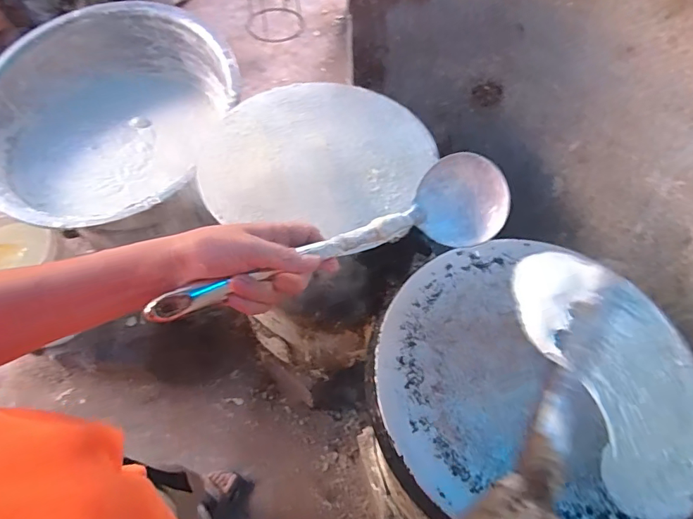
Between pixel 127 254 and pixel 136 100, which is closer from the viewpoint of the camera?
pixel 127 254

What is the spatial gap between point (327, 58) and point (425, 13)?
1.352m

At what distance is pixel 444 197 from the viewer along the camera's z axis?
474 mm

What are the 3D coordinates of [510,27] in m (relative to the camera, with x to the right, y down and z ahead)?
(0.339, -0.478, 0.957)

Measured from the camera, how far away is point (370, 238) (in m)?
0.426

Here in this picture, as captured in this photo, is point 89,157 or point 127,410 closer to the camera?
point 89,157

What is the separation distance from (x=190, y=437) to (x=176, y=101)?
924 mm

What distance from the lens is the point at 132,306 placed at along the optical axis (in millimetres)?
369

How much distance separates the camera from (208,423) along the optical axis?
1.350 meters

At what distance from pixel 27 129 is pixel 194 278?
95.3cm

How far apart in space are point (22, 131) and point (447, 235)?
1026mm

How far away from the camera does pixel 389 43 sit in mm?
1011

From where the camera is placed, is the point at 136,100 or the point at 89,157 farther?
the point at 136,100

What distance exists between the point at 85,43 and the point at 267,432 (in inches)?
44.10

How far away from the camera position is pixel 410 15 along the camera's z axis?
95.6 centimetres

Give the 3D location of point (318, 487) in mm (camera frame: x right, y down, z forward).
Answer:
(-75, 616, 1253)

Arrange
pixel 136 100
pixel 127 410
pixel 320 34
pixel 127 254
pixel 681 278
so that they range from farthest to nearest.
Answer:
pixel 320 34 → pixel 127 410 → pixel 136 100 → pixel 681 278 → pixel 127 254

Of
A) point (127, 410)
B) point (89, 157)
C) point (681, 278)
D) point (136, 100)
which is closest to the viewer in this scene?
point (681, 278)

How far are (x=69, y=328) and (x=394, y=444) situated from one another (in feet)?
1.134

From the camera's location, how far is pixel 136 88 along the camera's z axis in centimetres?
117.4

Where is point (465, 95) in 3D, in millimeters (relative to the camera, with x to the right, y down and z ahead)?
(278, -383, 1083)

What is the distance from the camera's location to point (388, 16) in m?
0.954

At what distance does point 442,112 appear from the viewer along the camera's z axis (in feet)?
3.678
